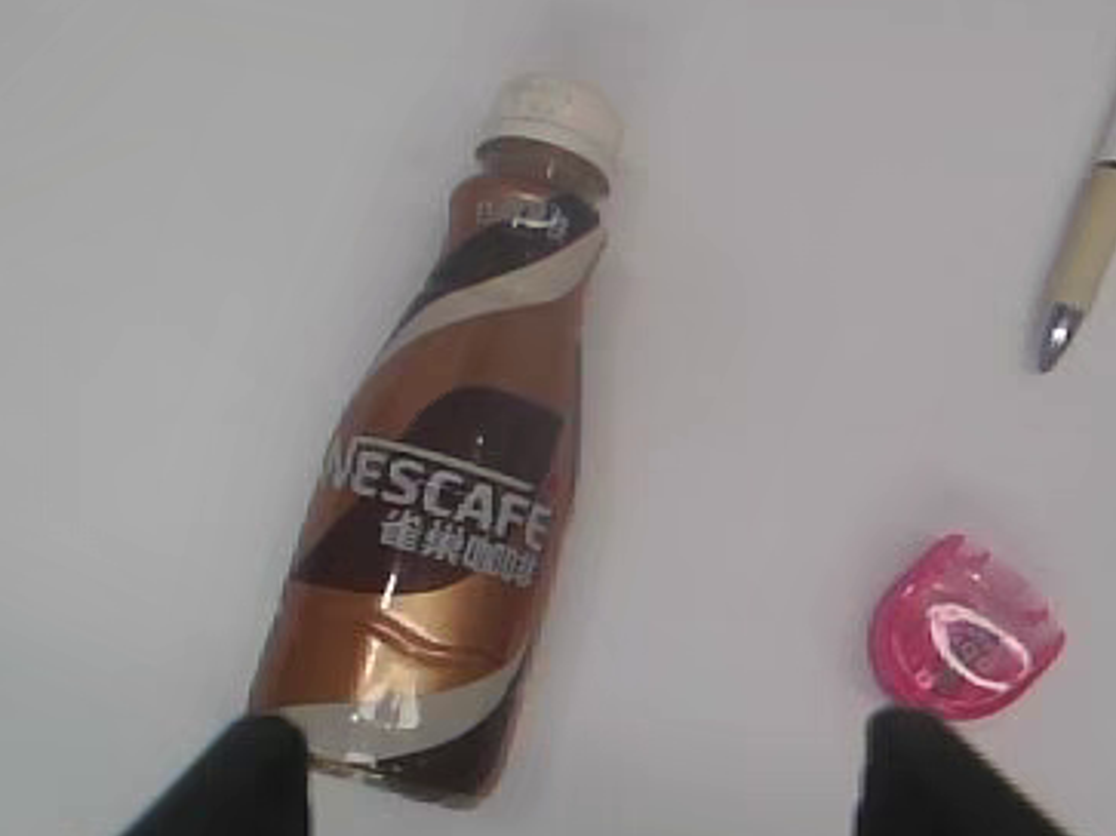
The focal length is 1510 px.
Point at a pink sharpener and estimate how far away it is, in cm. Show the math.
Position in the image: (963, 634)
Edge pixels: (896, 699), (1018, 578)
Span in pixels = √((1018 − 896)² + (699 − 578)²) = 172 px
Actual span ≈ 4.0 cm
Depth = focal length × actual span / span in pixels = 1510 × 4.0 / 172 = 35.1 cm
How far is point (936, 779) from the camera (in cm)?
10.3
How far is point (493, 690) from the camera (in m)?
0.312
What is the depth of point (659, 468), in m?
0.369
